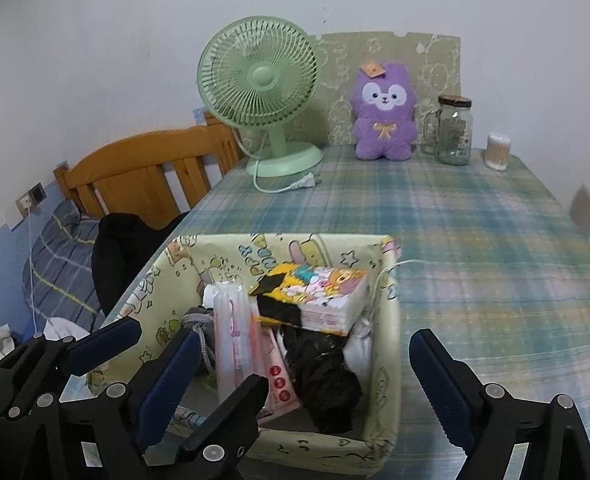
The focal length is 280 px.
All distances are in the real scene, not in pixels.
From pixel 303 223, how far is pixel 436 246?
0.622 feet

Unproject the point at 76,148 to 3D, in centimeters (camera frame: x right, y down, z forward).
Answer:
(-88.9, -38.6, 84.4)

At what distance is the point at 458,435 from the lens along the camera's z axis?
61 mm

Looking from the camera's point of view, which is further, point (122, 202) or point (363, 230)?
point (122, 202)

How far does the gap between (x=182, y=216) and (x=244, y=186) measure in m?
0.438

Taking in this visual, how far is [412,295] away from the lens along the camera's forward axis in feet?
0.897

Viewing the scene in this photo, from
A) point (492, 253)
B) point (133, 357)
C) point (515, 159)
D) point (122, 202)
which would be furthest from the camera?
point (122, 202)

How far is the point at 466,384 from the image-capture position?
69 mm

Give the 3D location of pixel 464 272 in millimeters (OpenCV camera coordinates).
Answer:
(195, 36, 282)

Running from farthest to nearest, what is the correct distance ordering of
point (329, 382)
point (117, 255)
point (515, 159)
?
point (117, 255)
point (515, 159)
point (329, 382)

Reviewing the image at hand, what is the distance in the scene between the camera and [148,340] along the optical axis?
197 millimetres

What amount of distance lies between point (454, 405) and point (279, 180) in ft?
1.706

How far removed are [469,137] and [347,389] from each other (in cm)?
54.5

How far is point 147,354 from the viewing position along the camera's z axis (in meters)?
0.192

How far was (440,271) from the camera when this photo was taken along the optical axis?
11.50 inches

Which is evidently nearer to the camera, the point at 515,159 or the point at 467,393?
the point at 467,393

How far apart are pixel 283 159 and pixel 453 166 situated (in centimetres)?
35.8

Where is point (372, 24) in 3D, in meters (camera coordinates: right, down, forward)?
(0.162, -0.475, 0.467)

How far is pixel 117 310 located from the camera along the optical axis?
1.061ft

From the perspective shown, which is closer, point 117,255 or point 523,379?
point 523,379

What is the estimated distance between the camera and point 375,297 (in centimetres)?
19.5

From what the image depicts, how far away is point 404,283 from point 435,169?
327 millimetres

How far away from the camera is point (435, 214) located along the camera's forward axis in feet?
1.244
